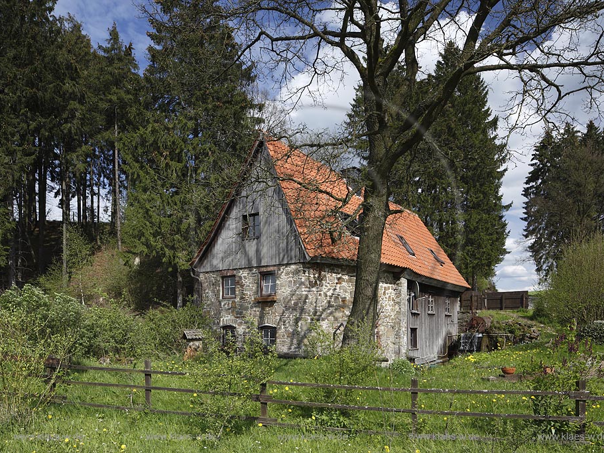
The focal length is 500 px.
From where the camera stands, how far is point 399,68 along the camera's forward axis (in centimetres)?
1371

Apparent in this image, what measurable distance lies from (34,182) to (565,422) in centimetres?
3337

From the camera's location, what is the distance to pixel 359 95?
30.8 m

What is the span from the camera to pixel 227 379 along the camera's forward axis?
7.66m

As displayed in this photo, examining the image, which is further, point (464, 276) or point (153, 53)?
point (464, 276)

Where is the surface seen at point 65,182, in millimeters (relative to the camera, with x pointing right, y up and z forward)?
(-14382, 2702, 30946)

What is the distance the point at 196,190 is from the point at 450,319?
13.5 m

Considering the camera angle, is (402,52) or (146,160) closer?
(402,52)

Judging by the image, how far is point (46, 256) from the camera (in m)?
33.1

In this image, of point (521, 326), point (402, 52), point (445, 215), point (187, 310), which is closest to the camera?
point (402, 52)

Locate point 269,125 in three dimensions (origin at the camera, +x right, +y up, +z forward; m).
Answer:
(-0.81, 2.54, 12.61)

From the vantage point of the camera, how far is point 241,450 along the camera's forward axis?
6.99 meters

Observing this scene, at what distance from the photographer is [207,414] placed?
25.1 feet

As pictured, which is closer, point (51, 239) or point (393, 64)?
point (393, 64)

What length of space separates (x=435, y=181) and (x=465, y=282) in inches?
344

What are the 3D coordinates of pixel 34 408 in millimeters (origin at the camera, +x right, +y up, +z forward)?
(-4416, -3015, 8430)

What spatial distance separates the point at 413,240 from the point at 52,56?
2130cm

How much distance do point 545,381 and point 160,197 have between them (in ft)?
68.1

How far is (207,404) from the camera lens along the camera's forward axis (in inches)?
305

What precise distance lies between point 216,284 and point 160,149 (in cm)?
985

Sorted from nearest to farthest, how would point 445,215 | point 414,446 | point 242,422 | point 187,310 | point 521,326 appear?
1. point 414,446
2. point 242,422
3. point 187,310
4. point 521,326
5. point 445,215

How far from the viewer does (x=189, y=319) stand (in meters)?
18.0

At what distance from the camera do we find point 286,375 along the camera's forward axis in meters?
12.6
